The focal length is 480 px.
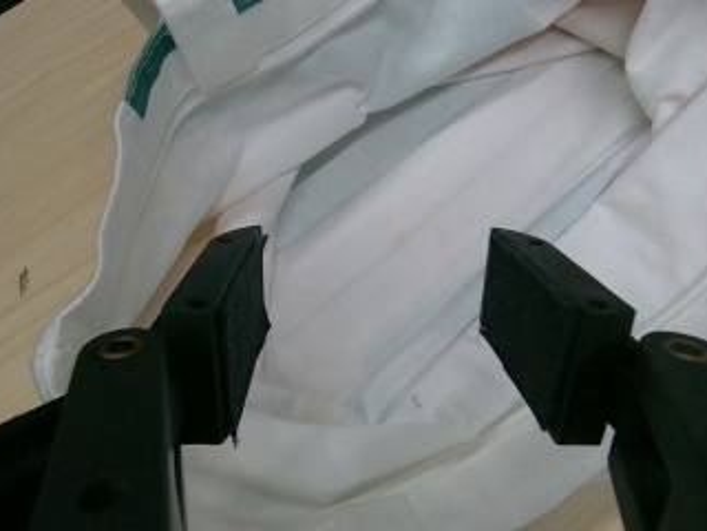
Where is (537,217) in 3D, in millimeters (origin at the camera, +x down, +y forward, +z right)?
(-22, 220, 84)

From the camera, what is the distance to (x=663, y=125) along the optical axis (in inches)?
8.03

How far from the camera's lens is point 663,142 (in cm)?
19.8

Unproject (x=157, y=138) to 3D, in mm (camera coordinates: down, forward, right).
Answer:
(-43, 162, -67)

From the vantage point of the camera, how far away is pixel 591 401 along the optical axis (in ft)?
0.270

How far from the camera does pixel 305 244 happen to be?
9.23 inches

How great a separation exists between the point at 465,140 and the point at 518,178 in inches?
1.31

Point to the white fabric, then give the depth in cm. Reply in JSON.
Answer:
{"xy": [394, 288], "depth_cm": 21.9}

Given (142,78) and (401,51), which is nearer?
(142,78)

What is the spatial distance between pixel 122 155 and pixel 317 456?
11.3cm

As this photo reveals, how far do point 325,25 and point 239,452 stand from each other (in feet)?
0.523

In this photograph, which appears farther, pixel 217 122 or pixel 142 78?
pixel 217 122

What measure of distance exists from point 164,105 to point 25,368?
0.158 m

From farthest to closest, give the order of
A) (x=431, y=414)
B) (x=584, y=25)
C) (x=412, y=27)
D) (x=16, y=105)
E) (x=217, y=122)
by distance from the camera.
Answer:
(x=16, y=105), (x=584, y=25), (x=412, y=27), (x=217, y=122), (x=431, y=414)

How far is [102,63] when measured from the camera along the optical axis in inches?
12.14

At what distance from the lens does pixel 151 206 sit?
16.7 cm

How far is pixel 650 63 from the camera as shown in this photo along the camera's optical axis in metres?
0.216

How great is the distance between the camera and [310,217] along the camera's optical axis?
0.240 m
